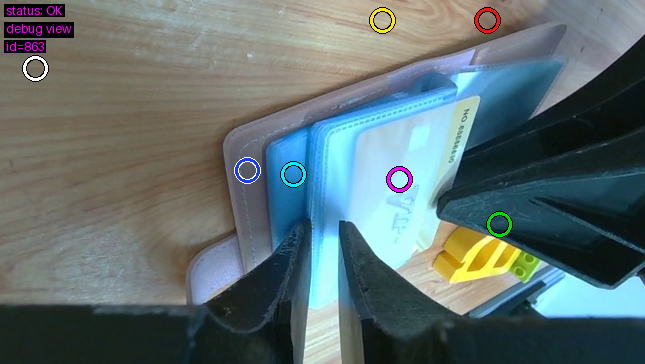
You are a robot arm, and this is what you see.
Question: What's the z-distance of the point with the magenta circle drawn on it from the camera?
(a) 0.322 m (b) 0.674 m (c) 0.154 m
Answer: (c)

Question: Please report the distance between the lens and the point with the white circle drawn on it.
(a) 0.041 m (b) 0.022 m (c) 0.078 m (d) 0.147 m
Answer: (c)

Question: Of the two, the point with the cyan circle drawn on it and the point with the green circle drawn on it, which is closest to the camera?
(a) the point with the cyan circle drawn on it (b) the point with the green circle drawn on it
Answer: (a)

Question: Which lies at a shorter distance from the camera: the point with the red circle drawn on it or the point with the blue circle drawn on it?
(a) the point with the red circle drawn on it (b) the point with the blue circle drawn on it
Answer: (b)

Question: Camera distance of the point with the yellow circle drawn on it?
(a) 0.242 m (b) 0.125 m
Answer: (b)

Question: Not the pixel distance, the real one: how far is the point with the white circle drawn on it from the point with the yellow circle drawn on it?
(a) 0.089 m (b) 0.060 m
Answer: (a)

